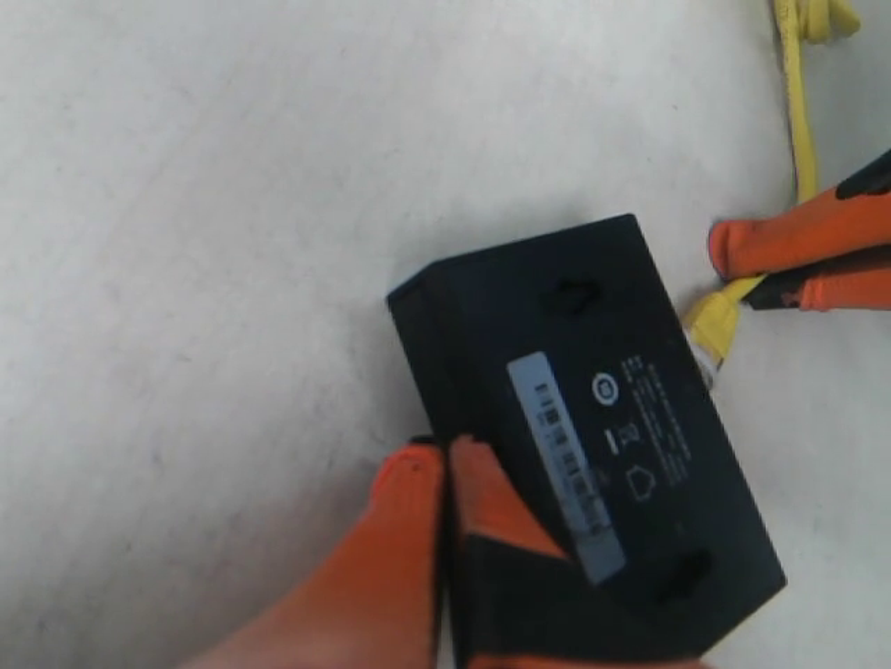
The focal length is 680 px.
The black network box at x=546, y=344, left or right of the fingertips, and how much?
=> Right by 1.7cm.
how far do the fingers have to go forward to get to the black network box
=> 1.3cm.
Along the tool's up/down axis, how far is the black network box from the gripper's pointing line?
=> Up by 2.1cm.
